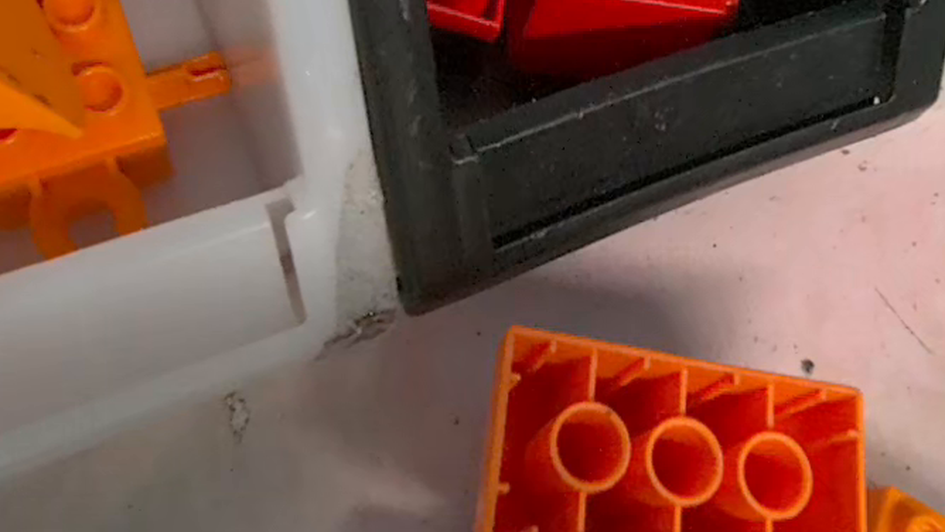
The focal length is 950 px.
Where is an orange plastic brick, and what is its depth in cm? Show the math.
Pixel: (667, 463)
Edges: (490, 436), (864, 492)
Size in the image = sqrt((864 - 490)^2 + (492 - 436)^2) = 378 px
Actual size ≈ 6.4 cm
Distance from the camera = focal length * actual size / size in the image = 950 * 6.4 / 378 = 16.1 cm
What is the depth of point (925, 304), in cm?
22.0
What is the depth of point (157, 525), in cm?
16.4
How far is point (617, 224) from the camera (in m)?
0.175
